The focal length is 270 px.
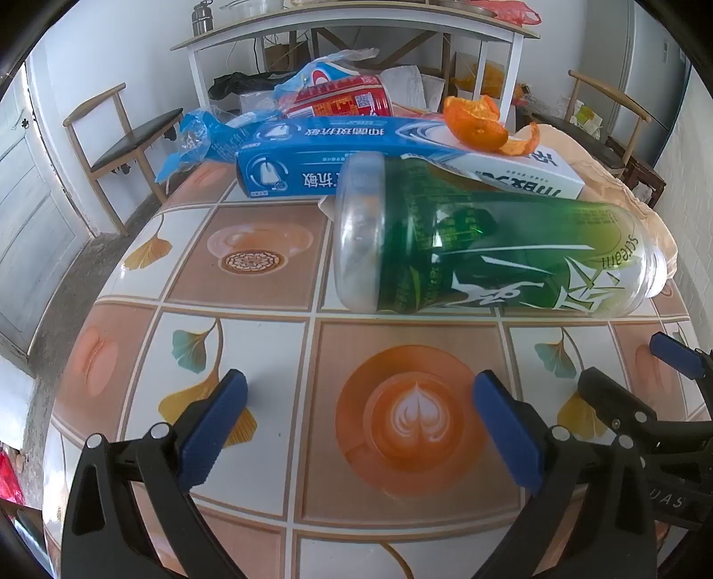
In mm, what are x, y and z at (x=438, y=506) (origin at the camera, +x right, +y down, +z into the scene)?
(35, 88, 87)

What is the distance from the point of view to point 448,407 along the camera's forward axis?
114 millimetres

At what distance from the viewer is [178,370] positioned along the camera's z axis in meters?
0.12

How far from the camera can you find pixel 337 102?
174mm

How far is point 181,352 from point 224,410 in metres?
0.06

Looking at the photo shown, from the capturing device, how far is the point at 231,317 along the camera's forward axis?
14.3cm

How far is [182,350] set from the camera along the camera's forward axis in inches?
5.06

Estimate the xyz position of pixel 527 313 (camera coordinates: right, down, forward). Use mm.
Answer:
(101, 10, 139)

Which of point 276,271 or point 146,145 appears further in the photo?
point 146,145

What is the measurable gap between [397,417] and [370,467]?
2.6 cm

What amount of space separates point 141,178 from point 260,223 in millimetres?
1504

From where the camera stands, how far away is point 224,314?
0.14m

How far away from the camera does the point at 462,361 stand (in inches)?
5.00

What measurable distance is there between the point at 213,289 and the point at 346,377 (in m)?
0.10

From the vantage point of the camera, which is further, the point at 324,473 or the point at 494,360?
the point at 494,360

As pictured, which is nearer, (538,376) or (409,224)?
(409,224)

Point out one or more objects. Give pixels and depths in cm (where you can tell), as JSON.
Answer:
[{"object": "red can", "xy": [343, 98], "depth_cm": 17.3}, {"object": "green label", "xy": [490, 249]}, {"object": "white table", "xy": [356, 15]}, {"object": "blue toothpaste box", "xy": [338, 156]}]

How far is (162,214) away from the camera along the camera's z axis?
0.20 metres
